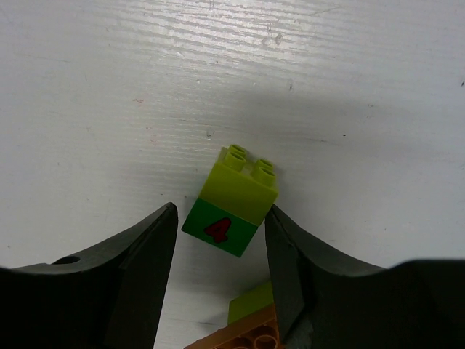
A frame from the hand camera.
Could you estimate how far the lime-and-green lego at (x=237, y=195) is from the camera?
12.2 cm.

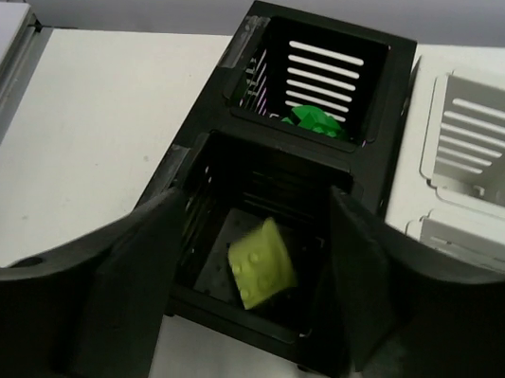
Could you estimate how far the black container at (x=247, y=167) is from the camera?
21.4 cm.

